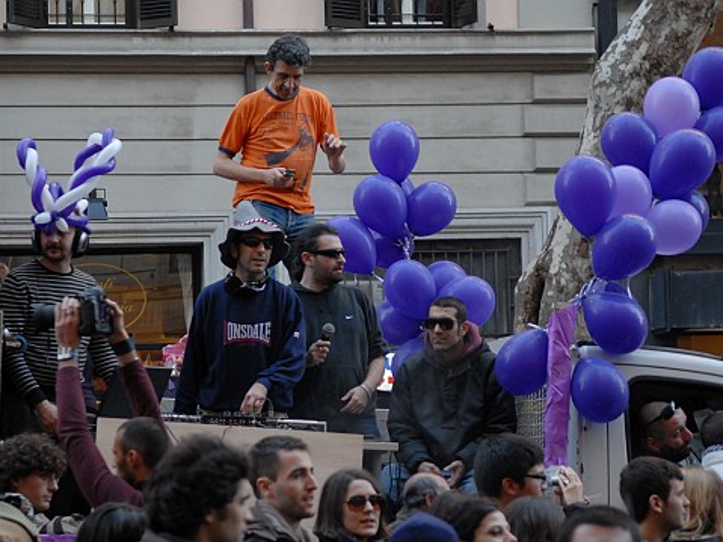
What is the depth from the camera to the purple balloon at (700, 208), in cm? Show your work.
Opposite edges: (692, 193), (708, 224)
True size parallel to the image plane ~ 19.8 cm
Size in pixels = sqrt((708 - 692)**2 + (224 - 193)**2) = 35 px
Focal length ~ 1930 px
Distance from the camera = focal length * true size / size in pixels = 1930 * 19.8 / 35 = 1091.8 cm
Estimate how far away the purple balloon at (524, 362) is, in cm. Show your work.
Opposite edges: (521, 332), (521, 396)
True size parallel to the image plane ~ 31.6 cm
Size in pixels = 396 - 332 = 64 px
Distance from the camera = focal length * true size / size in pixels = 1930 * 31.6 / 64 = 952.9 cm
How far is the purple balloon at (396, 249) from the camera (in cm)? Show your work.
Opposite edges: (374, 244), (414, 244)
True size parallel to the image plane ~ 23.3 cm
Size in pixels = 414 - 374 = 40 px
Distance from the camera = focal length * true size / size in pixels = 1930 * 23.3 / 40 = 1124.2 cm
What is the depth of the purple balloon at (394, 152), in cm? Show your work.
Opposite edges: (397, 120), (397, 183)
True size parallel to the image plane ~ 37.0 cm
Size in pixels = 183 - 120 = 63 px
Distance from the camera = focal length * true size / size in pixels = 1930 * 37.0 / 63 = 1133.5 cm
